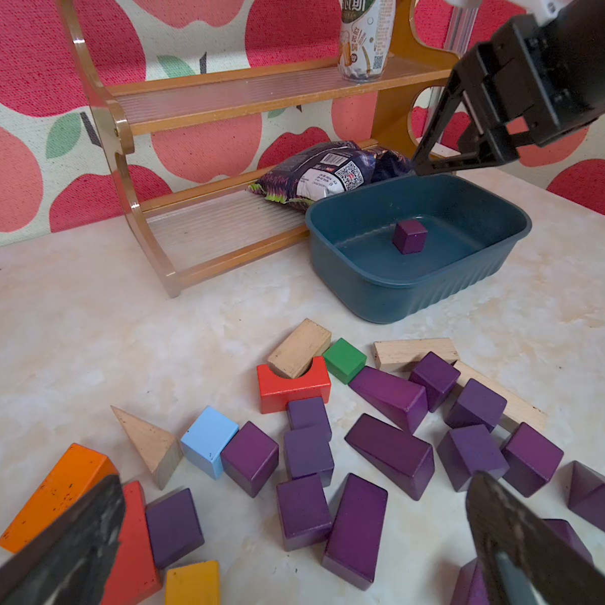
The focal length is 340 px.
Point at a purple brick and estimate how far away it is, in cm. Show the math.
Position in the image: (349, 561)
Endpoints: (333, 524), (380, 538)
Size in pixels = √((380 - 333)² + (538 - 524)²) = 49 px
True size ≈ 2.9 cm
Distance from the camera = focal length · true size / size in pixels = 340 · 2.9 / 49 = 20.1 cm
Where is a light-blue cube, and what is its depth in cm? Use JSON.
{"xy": [214, 429], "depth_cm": 24.1}
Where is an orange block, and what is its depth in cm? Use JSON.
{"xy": [83, 465], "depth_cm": 22.2}
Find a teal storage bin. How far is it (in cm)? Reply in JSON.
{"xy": [385, 284], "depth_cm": 30.2}
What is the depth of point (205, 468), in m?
0.242
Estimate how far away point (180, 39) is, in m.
0.464
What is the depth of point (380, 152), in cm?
45.2
